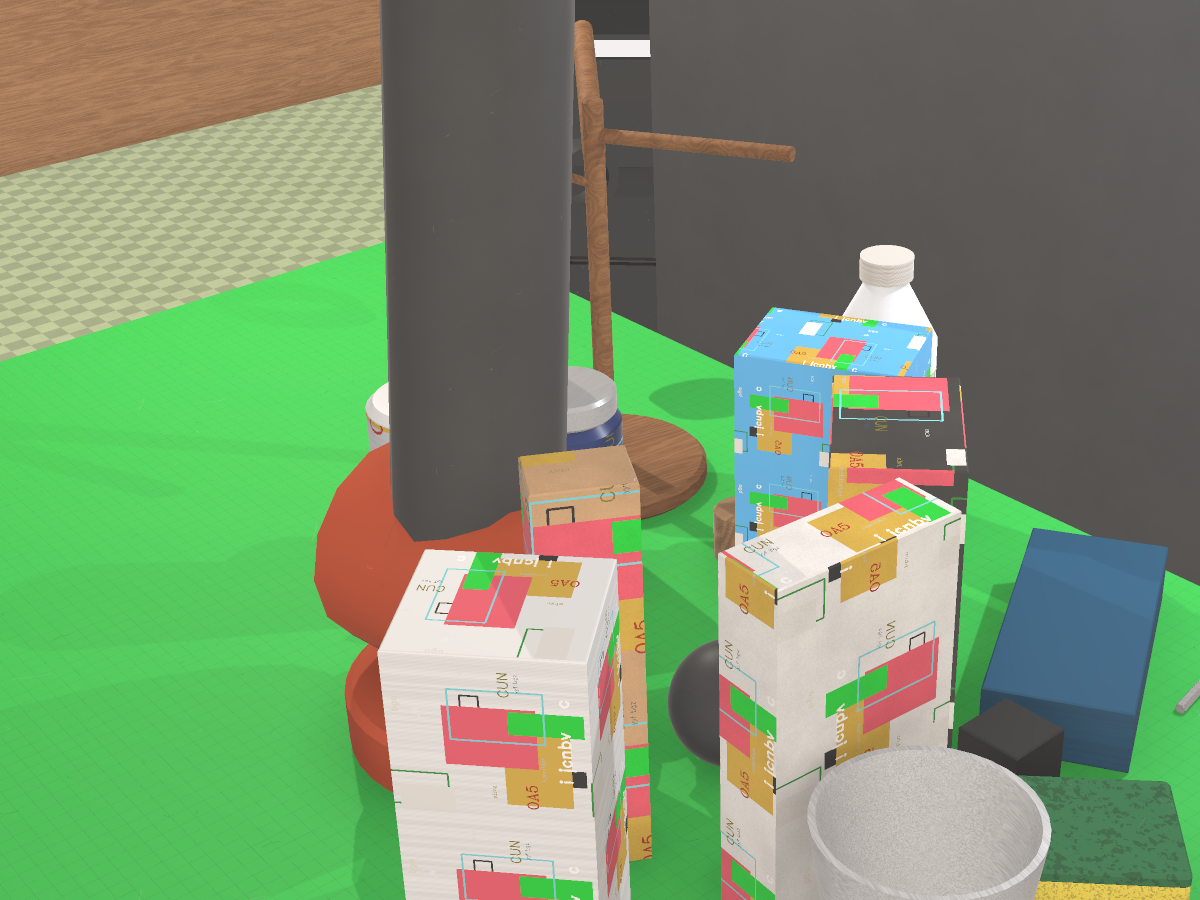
1. Can you tell how far the box at (827, 667) is from the camera, in feet? Number only.
2.4
2. Can you tell how far the spot at (1009, 292) is from the camera, in feet? Number only.
4.6
3. Can you tell how far the spot at (959, 686) is from the camera, in feet? Number only.
3.1
4. Can you tell how far the spot at (979, 280) is from the camera, in feet? Number only.
4.7
5. Can you tell how far the spot at (367, 68) is from the camera, in feet? Number only.
14.6
6. Can you tell how far the spot at (230, 325) is from the camera, in feet? Number only.
4.5
7. nearer the camera? the spot at (157, 136) or the spot at (430, 565)
spot at (430, 565)
